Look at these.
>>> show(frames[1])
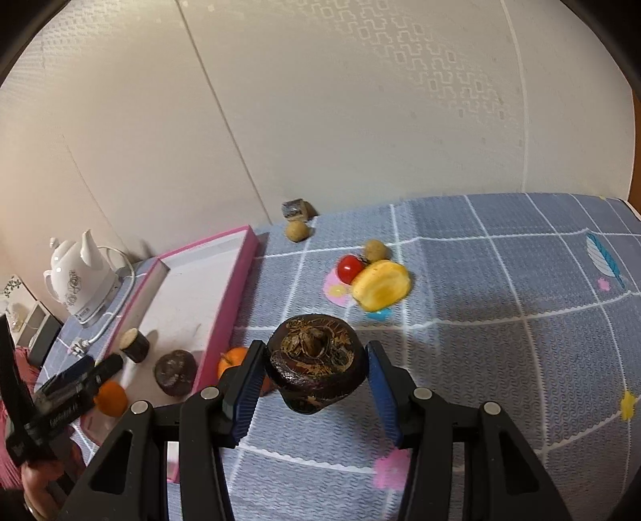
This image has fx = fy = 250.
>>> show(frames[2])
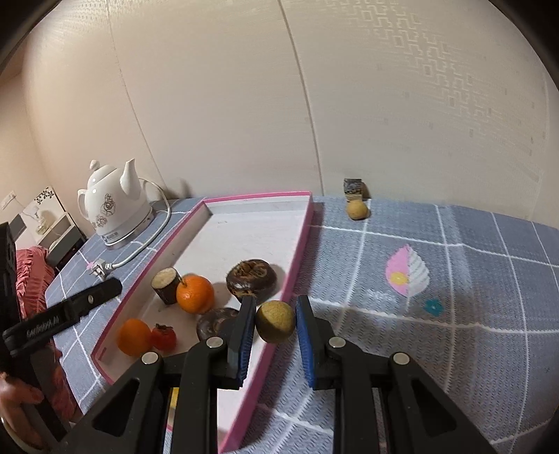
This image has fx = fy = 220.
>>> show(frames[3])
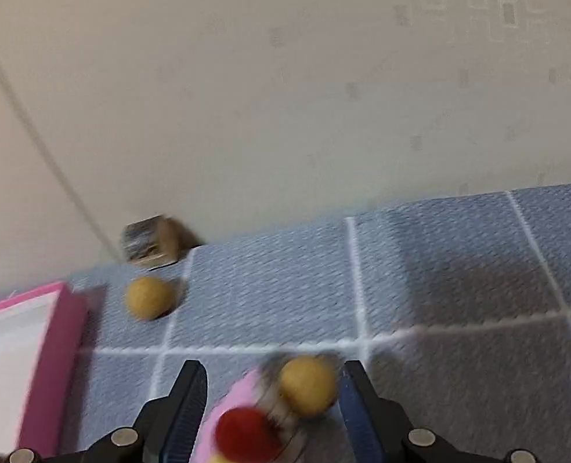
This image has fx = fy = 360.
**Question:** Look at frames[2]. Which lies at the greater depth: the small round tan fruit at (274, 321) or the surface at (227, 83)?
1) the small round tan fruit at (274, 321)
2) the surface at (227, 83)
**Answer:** 2

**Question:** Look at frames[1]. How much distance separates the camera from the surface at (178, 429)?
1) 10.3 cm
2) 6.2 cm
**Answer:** 2

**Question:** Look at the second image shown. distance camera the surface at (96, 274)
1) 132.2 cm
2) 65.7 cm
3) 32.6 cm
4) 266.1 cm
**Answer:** 3

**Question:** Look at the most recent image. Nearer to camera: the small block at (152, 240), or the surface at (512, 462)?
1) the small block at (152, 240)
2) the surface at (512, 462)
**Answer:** 2

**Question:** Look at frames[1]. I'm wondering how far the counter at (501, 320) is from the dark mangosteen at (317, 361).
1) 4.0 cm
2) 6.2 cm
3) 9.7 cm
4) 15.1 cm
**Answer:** 4

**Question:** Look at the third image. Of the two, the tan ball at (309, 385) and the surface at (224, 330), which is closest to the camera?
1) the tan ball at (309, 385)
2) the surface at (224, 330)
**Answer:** 1

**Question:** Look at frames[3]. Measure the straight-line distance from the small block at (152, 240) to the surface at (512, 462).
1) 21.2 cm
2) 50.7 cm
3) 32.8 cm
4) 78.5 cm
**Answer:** 1

